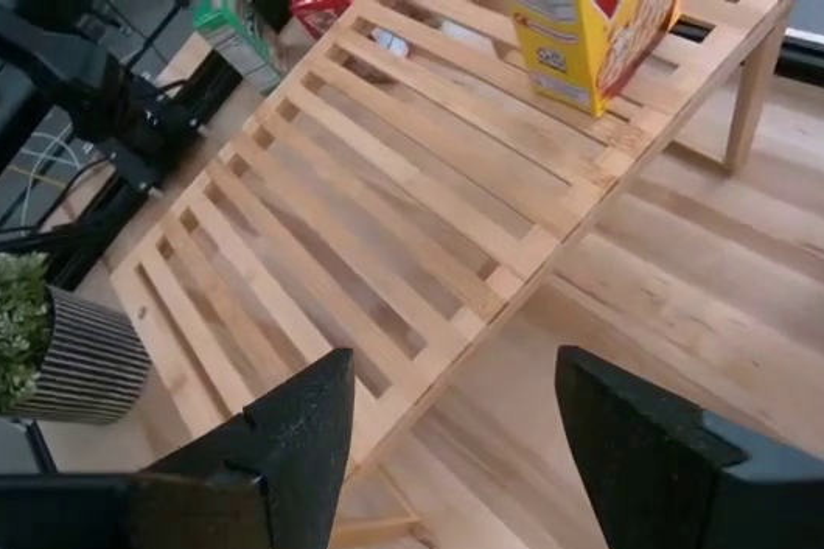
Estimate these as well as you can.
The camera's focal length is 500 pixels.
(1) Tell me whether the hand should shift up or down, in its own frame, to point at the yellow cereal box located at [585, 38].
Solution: up
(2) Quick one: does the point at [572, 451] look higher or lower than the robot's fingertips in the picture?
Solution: Lower
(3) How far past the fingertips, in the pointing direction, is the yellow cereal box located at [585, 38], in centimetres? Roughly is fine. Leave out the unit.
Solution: 14
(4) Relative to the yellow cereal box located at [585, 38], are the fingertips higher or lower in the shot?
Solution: Lower
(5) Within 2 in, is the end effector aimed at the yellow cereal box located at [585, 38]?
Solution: No
